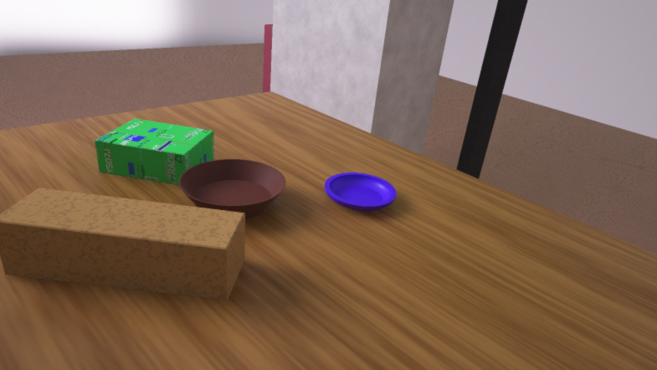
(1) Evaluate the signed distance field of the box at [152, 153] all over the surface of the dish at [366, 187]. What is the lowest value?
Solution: 126 mm.
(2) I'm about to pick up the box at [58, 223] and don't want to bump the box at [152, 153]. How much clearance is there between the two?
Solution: 101 mm.
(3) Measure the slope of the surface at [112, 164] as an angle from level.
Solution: 90°.
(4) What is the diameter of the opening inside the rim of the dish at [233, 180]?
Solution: 89 mm.
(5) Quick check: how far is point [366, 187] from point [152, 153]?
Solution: 207 mm.
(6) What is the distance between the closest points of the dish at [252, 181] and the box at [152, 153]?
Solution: 7 mm.
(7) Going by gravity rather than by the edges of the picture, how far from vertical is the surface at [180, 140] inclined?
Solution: 90°.
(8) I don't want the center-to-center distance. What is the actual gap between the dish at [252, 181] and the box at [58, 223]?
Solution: 38 mm.
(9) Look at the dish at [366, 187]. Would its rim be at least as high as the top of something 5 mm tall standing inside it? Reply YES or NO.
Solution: YES.
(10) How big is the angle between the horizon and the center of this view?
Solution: 27°.
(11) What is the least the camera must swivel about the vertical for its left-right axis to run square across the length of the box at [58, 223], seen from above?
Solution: 88°.
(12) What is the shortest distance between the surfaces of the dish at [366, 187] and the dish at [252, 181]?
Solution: 41 mm.
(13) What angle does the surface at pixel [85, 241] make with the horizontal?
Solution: 90°.
